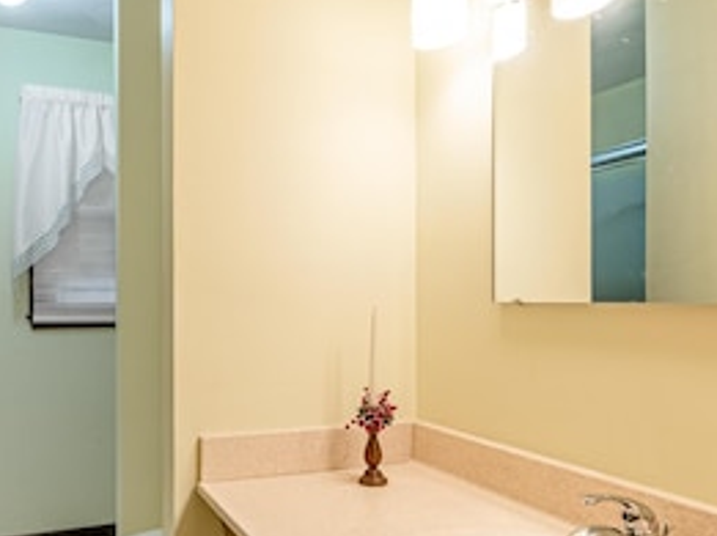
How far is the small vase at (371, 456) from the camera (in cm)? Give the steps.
Edge pixels: (373, 431), (373, 487)
Actual span: about 12.4 cm
Span in the image = 487 - 431 = 56 px
Focal length: about 660 px
Distance from the camera = focal length * actual span / span in the image = 660 * 12.4 / 56 = 146.1 cm
